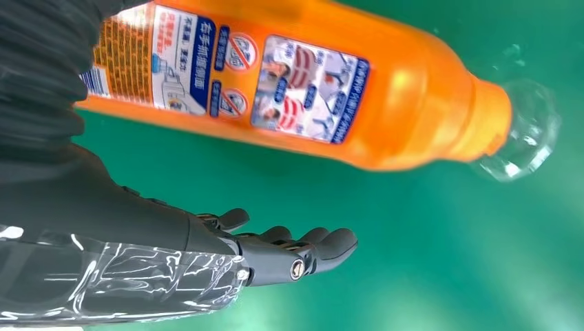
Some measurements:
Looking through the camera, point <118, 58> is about 14 centimeters away.
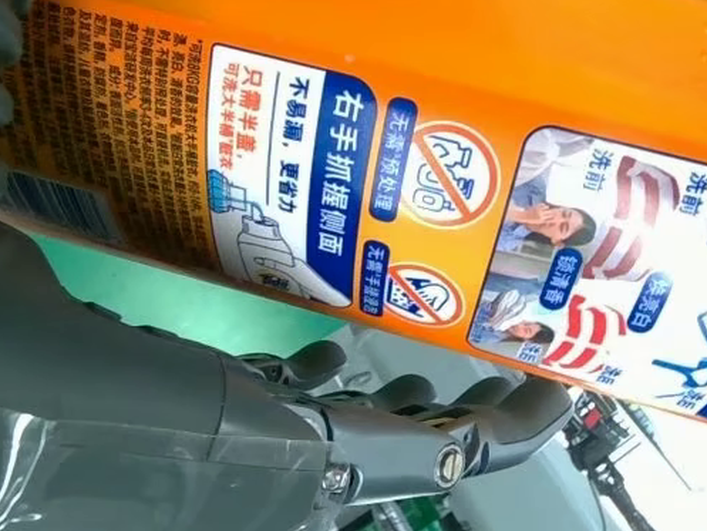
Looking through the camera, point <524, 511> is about 119 centimeters away.
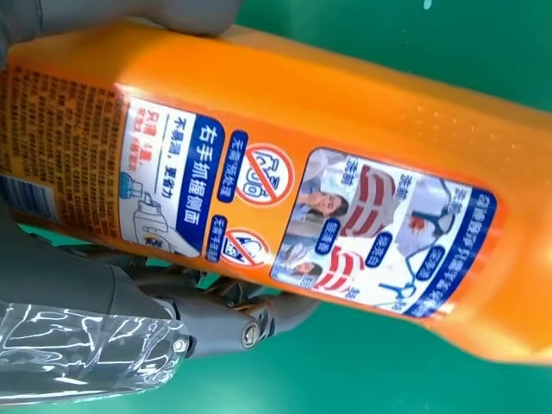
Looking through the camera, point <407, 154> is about 10 centimeters away.
